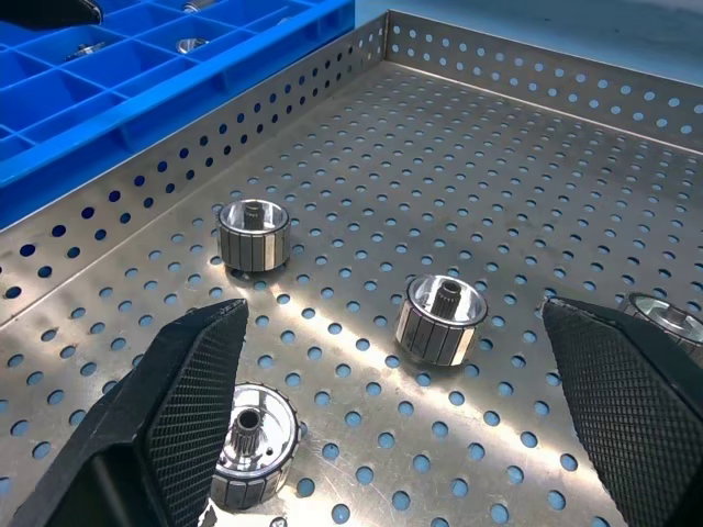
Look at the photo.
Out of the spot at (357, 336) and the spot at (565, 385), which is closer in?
The spot at (565, 385)

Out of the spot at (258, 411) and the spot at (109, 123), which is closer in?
The spot at (258, 411)

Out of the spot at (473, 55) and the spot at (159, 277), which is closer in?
The spot at (159, 277)

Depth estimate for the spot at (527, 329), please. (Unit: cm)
Approximately 21.8 cm

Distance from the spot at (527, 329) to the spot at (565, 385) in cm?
Approximately 13.3 cm

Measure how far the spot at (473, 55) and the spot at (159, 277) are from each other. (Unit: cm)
Approximately 33.6 cm

